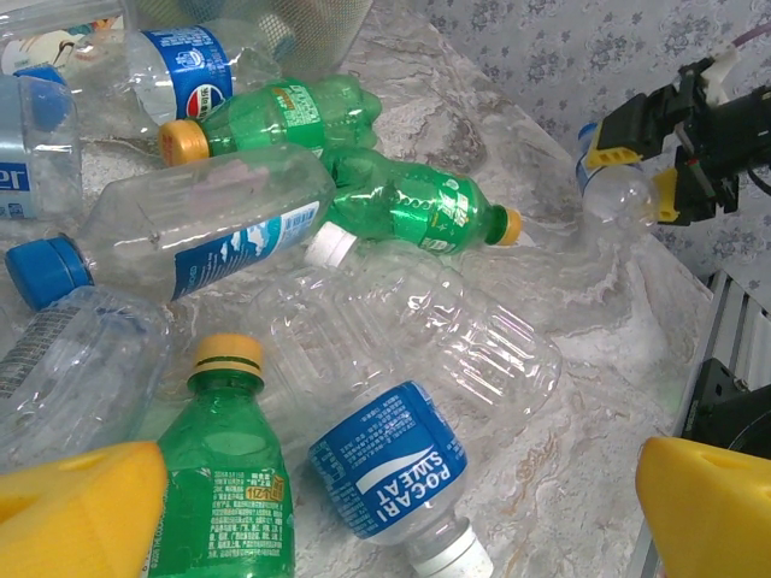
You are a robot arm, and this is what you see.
1. Packing a shelf left to right in the order shown in the photo, does the blue-labelled Pocari Sweat bottle seen at column 392, row 476 go in after or before the green bottle seen at column 230, row 494?
After.
2. If you sort the green bottle seen at column 230, row 494 and the blue-labelled Pocari Sweat bottle seen at column 392, row 476 by x ascending, which is at index 0, the blue-labelled Pocari Sweat bottle seen at column 392, row 476 or the green bottle seen at column 230, row 494?
The green bottle.
